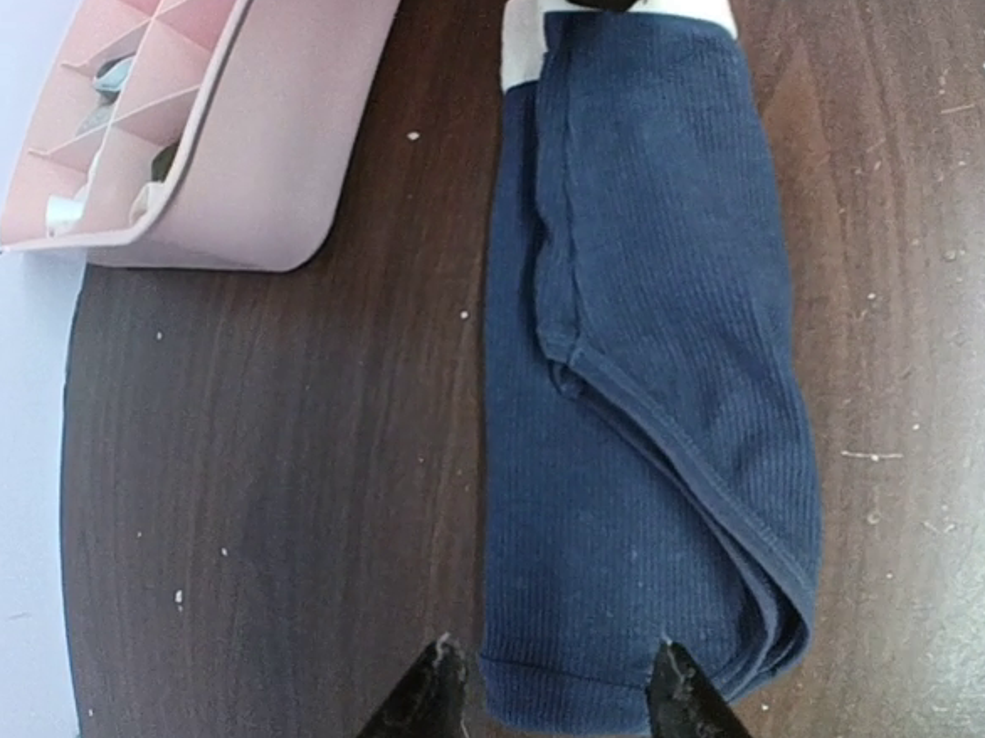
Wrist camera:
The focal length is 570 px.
If the hand sits mid-frame, which side of it, left or right, has more room to spare because of the pink tray near (x=258, y=51)?
right
Mirror this picture across its vertical midline: is the pink tray near (x=258, y=51) now right or left of centre?
right
